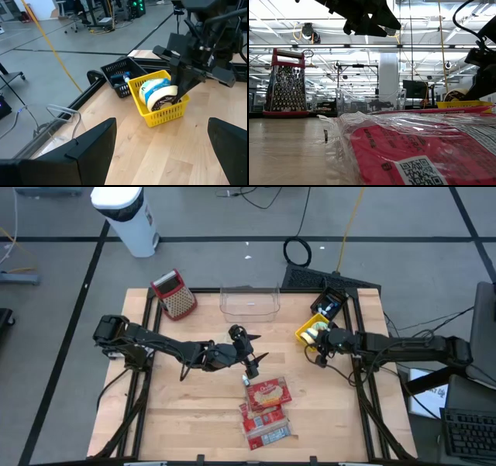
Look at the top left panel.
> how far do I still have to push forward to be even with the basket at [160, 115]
23.2 cm
